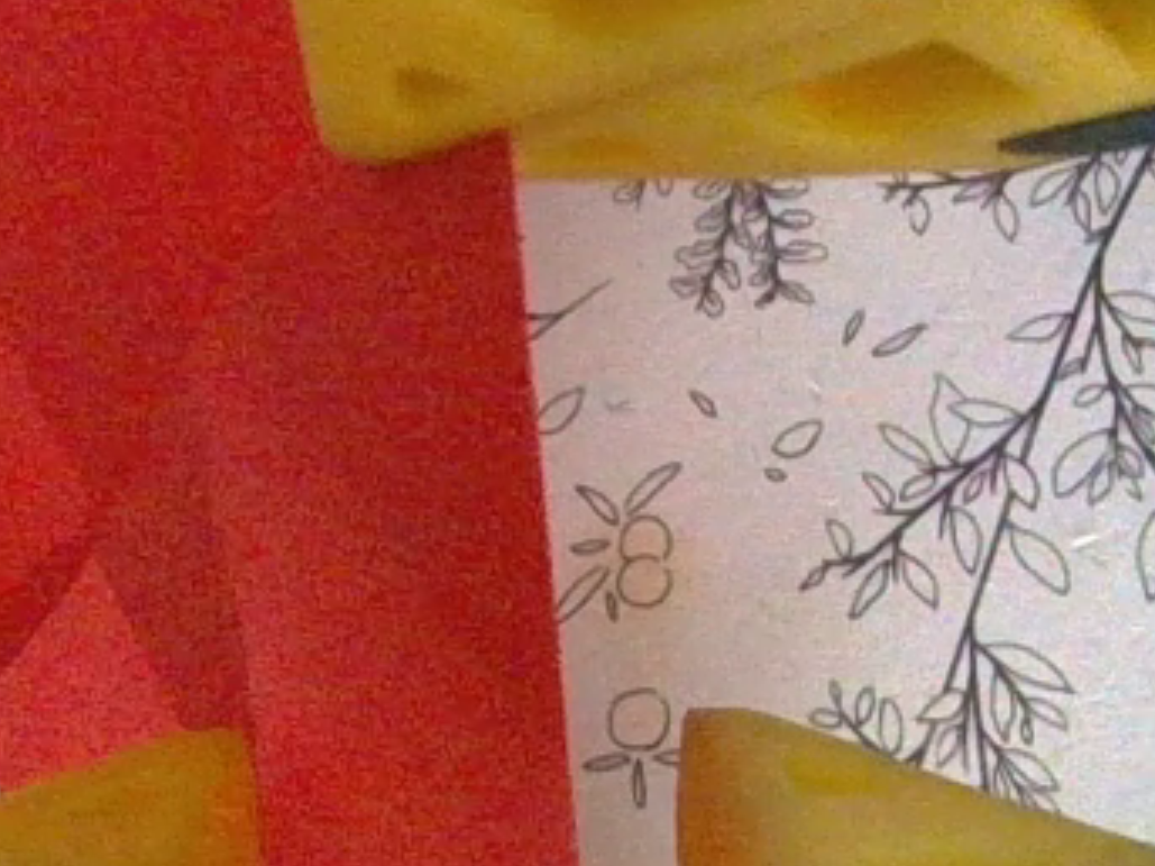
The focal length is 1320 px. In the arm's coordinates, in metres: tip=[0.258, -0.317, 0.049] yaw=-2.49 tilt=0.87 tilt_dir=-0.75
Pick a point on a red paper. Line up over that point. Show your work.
Red paper: at (156, 385)
Spot straight below the gripper: (531, 799)
Gap right in the image ≈ -0.036 m
Gap up in the image ≈ 0.040 m
Image right, in the arm's axes = (cos(yaw), sin(yaw)) = (cos(-2.49), sin(-2.49)) = (-0.795, -0.606)
Image up, in the arm's axes = (-sin(yaw), cos(yaw)) = (0.606, -0.795)
Move = gap right × image right + gap up × image up = -0.036 × (-0.795, -0.606) + 0.040 × (0.606, -0.795) = (0.053, -0.010) m
Goal = tip + move = (0.258, -0.317) + (0.053, -0.010) = (0.311, -0.327) m
Distance to move = √(0.053² + (-0.010)²) = 0.054 m
Lined up to begin with (within 0.02 m)? 0.054 ≥ 0.02, so no
